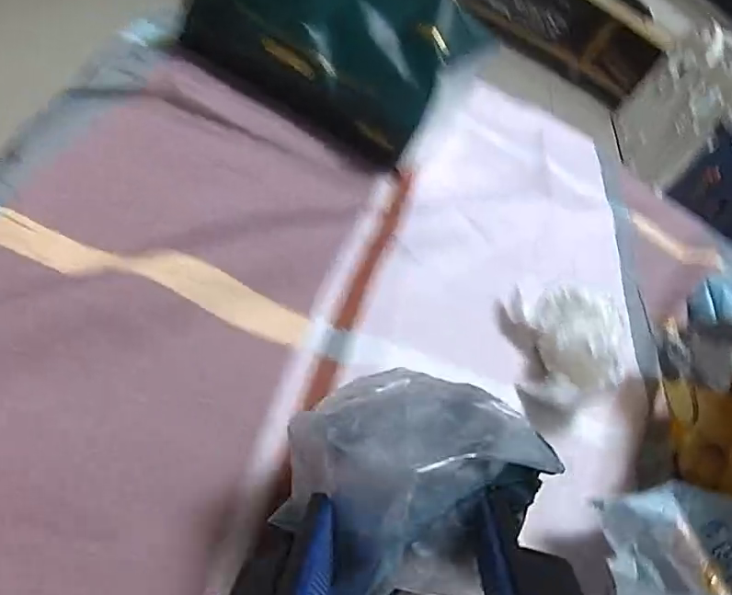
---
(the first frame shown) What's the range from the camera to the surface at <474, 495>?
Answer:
Close to 114 mm.
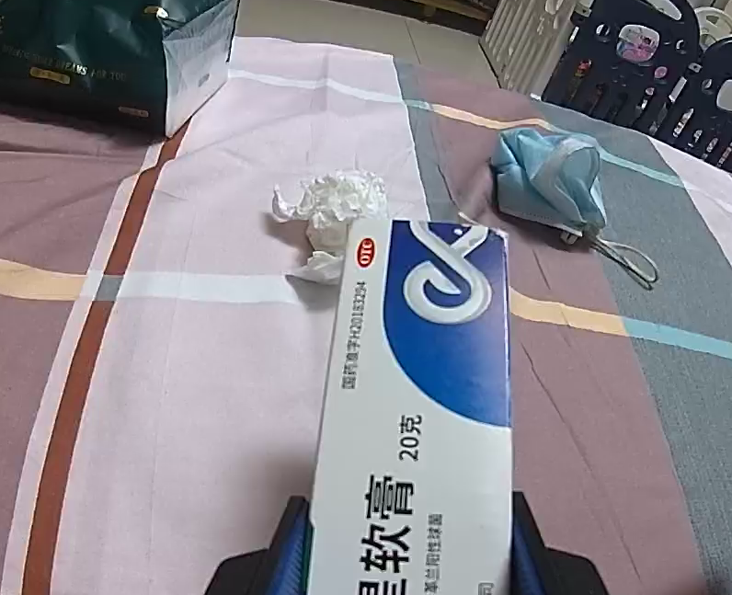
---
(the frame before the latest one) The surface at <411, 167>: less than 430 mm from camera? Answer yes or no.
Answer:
yes
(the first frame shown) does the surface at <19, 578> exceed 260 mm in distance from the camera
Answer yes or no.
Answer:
no
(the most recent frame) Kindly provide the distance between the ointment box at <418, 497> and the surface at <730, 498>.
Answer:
Estimated: 215 mm.
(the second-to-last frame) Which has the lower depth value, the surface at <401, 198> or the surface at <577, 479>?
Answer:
It looks like the surface at <577, 479> is nearer.
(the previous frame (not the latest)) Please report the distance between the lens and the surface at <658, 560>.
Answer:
That's 146 mm.
